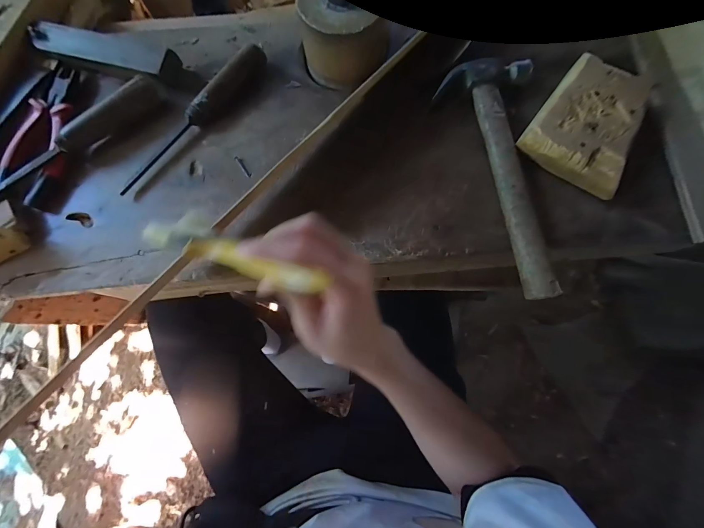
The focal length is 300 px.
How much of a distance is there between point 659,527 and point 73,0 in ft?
5.22

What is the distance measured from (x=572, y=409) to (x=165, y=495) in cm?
131.0

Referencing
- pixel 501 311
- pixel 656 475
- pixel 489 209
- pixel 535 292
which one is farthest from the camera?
pixel 501 311

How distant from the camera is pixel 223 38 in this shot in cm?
39.7

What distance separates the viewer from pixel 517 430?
0.95m

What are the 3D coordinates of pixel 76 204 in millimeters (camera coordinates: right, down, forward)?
(-329, -71, 354)

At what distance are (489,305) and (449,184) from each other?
763 millimetres

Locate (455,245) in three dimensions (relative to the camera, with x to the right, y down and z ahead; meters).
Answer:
(0.115, -0.021, 0.330)

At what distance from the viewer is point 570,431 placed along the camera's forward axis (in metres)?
0.89

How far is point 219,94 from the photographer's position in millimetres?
358

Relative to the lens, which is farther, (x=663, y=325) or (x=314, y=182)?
(x=663, y=325)

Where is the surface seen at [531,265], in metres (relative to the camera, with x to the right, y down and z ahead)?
(0.181, 0.002, 0.299)

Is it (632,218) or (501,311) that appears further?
(501,311)

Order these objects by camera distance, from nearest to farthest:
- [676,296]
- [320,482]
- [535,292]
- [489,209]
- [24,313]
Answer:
1. [535,292]
2. [489,209]
3. [320,482]
4. [24,313]
5. [676,296]

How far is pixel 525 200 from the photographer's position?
0.32m

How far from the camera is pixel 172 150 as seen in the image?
36.0cm

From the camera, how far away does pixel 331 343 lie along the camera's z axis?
0.22m

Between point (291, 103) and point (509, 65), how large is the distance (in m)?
0.27

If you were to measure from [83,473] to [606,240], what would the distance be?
64.73 inches

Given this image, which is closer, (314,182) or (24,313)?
(314,182)

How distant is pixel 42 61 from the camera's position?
38.1 cm

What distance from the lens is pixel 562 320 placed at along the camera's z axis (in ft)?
3.32

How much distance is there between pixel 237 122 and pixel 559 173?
384 millimetres
